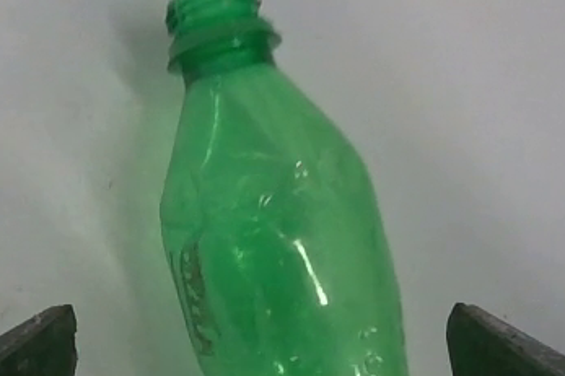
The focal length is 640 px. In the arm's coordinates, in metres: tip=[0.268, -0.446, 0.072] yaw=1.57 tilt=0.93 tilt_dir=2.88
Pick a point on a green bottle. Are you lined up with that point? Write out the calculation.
Green bottle: pixel (272, 228)
Going straight down, the gripper lands at: (252, 318)
Gap right in the picture ~ 0.004 m
Gap up in the picture ~ 0.022 m
Picture right, in the arm's axes = (cos(yaw), sin(yaw)) = (cos(1.57), sin(1.57)) = (0.001, 1.000)
Picture up, in the arm's axes = (-sin(yaw), cos(yaw)) = (-1.000, 0.001)
Move = gap right * picture right + gap up * picture up = 0.004 * (0.001, 1.000) + 0.022 * (-1.000, 0.001) = (-0.022, 0.004) m
Goal = tip + move = (0.268, -0.446) + (-0.022, 0.004) = (0.246, -0.442) m
Distance to move = sqrt((-0.022)**2 + 0.004**2) = 0.022 m
Lined up (within 0.02 m)? 0.022 >= 0.02, so no
